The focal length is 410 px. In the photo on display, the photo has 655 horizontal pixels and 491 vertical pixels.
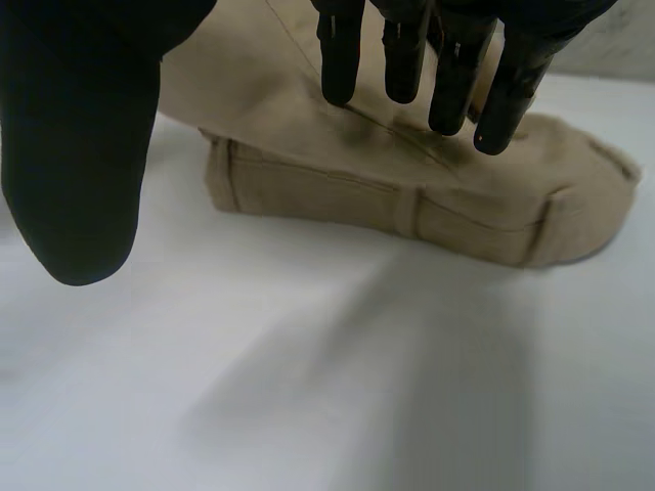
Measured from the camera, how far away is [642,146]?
444 mm

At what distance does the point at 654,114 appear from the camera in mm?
485

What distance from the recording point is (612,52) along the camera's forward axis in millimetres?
537

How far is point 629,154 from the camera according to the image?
1.430 ft

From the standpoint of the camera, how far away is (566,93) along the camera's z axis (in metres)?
0.54

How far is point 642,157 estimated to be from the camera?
0.43 metres

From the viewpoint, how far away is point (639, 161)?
42.8 centimetres

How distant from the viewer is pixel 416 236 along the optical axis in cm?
36.2

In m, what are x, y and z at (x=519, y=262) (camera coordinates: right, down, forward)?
(0.160, 0.017, 0.329)

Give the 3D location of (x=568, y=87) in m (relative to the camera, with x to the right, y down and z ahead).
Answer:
(0.336, -0.213, 0.548)

